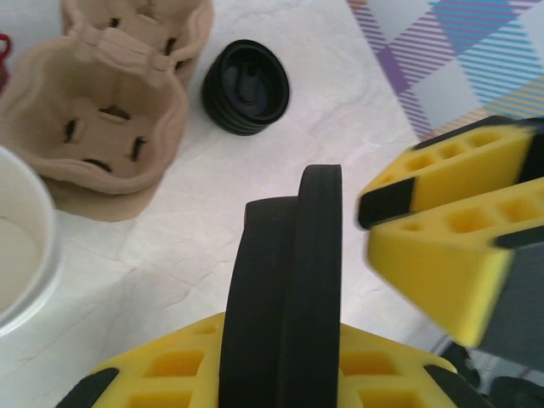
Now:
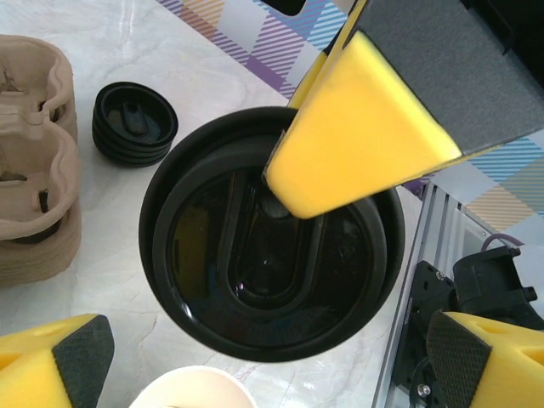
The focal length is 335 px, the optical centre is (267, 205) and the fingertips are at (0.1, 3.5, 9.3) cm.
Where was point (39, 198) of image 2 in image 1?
[134, 144]
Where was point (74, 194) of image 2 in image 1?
[167, 165]
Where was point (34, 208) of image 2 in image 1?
[125, 154]
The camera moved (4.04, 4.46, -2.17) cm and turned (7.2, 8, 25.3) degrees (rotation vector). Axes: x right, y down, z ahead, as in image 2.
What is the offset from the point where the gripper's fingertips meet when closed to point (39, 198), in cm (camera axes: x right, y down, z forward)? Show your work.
Match in image 1: (134, 144)
Lens distortion: small
Without the rotation = (134, 144) rotated by (-7.2, -8, -25.3) degrees = (73, 260)
Shift in y = 260 - 198 = 62 px
Pixels from centre = 260 - 205 = 55 px
Depth = (focal length * move down - pixels from centre * move ahead) / shift = (335 * 4.46 - 55 * (-2.17)) / 62 = (1494.1 - (-119.35)) / 62 = 1613.45 / 62 = 26.0 cm
Right of the camera ~ -17.9 cm
Down from the camera ~ -0.5 cm
From the fingertips = (right, down, depth) - fingertips = (-17.9, -0.5, 26.0) - (0.1, 3.5, 9.3) = (-18.0, -4.0, 16.7) cm
Would the fingertips close on that exact spot? no
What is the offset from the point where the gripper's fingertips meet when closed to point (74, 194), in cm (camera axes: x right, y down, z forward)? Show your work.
Match in image 1: (167, 165)
Lens distortion: small
Without the rotation = (167, 165) rotated by (-7.2, -8, -25.3) degrees = (116, 265)
Shift in y = 265 - 194 = 71 px
Pixels from centre = 265 - 205 = 60 px
Depth = (focal length * move down - pixels from centre * move ahead) / shift = (335 * 4.46 - 60 * (-2.17)) / 71 = (1494.1 - (-130.2)) / 71 = 1624.3 / 71 = 22.9 cm
Right of the camera ~ -13.4 cm
Down from the camera ~ -0.8 cm
From the fingertips = (right, down, depth) - fingertips = (-13.4, -0.8, 22.9) - (0.1, 3.5, 9.3) = (-13.5, -4.3, 13.6) cm
Would the fingertips close on that exact spot? no
